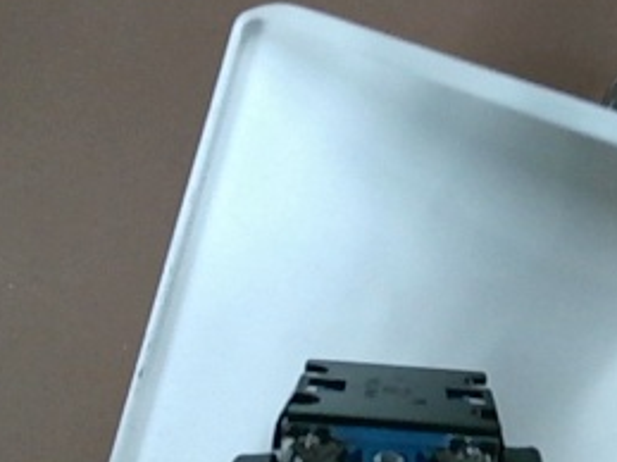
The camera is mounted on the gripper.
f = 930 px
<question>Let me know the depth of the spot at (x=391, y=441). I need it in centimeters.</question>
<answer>The spot at (x=391, y=441) sits about 13.8 cm away.</answer>
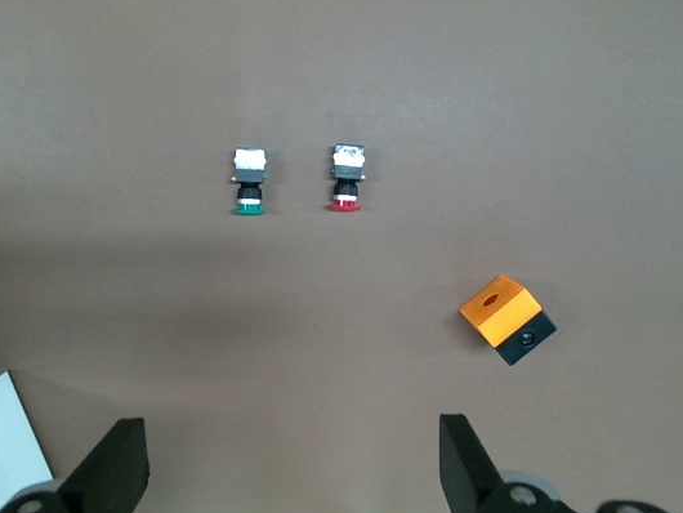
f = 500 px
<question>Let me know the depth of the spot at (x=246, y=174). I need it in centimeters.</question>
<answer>The spot at (x=246, y=174) sits about 57.8 cm away.</answer>
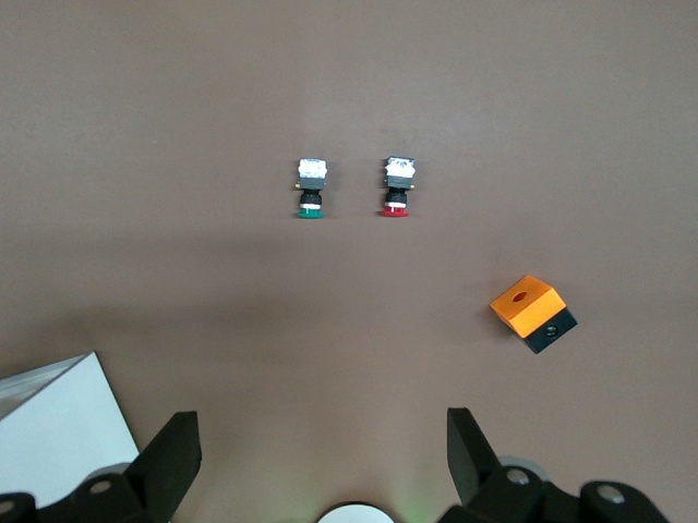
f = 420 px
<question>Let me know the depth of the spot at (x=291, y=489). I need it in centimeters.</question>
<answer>The spot at (x=291, y=489) sits about 68.5 cm away.</answer>
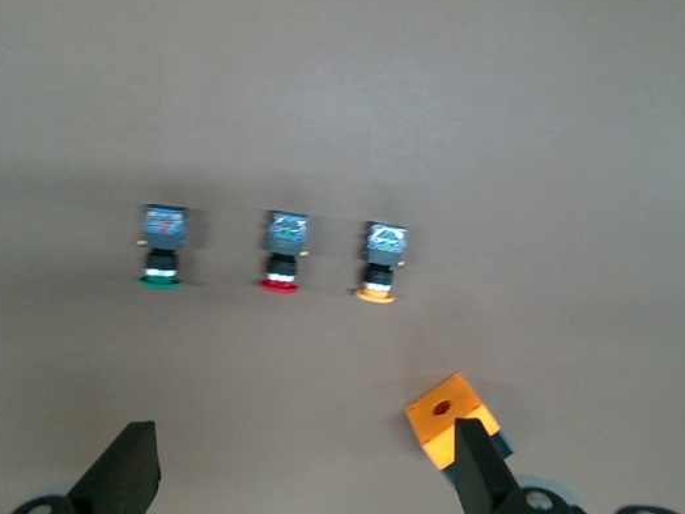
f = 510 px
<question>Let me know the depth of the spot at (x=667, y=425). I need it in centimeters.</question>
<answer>The spot at (x=667, y=425) sits about 60.4 cm away.</answer>
